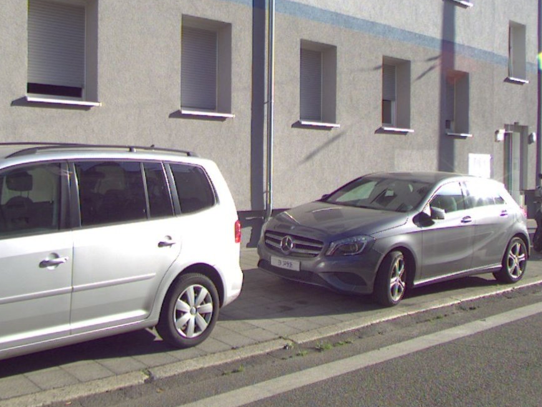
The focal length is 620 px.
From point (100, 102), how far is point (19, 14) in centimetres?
154

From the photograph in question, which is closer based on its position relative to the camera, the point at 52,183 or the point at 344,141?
the point at 52,183

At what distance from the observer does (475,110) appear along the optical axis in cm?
1569

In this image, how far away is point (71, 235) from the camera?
4.39 metres

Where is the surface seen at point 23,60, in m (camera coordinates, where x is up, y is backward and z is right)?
(1.76, -7.52, -3.18)

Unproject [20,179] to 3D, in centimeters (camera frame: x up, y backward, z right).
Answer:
(19, -500, -212)

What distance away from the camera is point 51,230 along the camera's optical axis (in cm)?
423

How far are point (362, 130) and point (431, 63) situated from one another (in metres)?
2.92

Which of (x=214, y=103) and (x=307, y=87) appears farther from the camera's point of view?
(x=307, y=87)

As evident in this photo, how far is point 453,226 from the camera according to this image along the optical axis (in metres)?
7.86

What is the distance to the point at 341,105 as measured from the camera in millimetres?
12112

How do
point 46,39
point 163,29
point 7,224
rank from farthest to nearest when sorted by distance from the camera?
point 163,29
point 46,39
point 7,224

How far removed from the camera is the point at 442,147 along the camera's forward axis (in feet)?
48.4

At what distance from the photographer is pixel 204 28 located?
33.2ft

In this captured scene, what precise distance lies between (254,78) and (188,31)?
137cm

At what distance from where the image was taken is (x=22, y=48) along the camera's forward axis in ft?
24.7

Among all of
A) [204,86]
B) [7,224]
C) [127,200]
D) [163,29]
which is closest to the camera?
[7,224]

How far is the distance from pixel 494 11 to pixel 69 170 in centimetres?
1438

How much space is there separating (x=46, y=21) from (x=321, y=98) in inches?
230

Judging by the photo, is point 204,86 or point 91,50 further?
point 204,86

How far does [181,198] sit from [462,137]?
1154cm

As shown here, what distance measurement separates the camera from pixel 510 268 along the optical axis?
8936 millimetres

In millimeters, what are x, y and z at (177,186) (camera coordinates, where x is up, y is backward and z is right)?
(138, -5177, -801)
